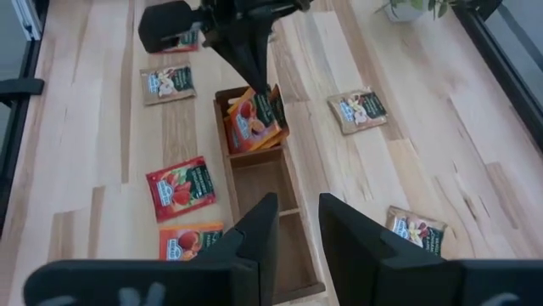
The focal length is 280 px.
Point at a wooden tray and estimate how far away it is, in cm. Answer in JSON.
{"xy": [259, 169], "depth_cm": 36.3}
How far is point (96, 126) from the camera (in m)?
0.383
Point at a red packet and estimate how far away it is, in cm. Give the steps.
Location: (180, 184)
Edge pixels: (153, 198), (209, 179)
Apparent size = √((209 - 153)² + (198 - 179)²) = 59 px
Actual size ≈ 7.2 cm
Depth = focal length · actual size / apparent size = 280 · 7.2 / 59 = 34.2 cm
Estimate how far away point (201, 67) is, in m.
0.432
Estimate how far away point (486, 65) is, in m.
0.458
